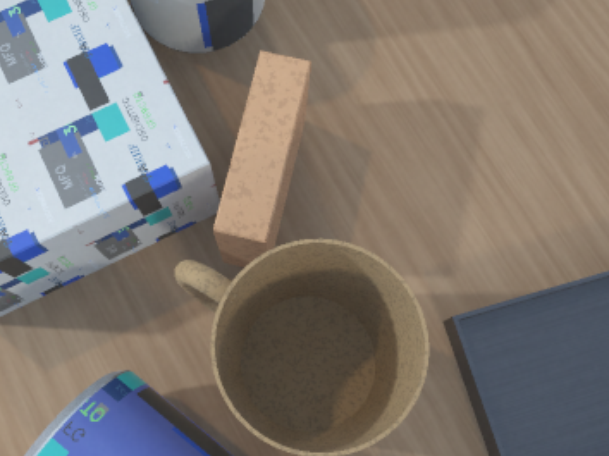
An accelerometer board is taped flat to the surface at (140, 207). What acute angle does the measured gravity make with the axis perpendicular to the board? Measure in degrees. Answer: 90 degrees
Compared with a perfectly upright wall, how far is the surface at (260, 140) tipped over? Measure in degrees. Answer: 90 degrees
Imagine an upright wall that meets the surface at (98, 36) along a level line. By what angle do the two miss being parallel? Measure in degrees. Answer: 90 degrees
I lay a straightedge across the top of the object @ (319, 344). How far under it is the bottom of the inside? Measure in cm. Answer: 8.8 cm
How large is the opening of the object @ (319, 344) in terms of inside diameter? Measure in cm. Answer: 7.5 cm
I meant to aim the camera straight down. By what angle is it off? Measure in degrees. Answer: 16 degrees
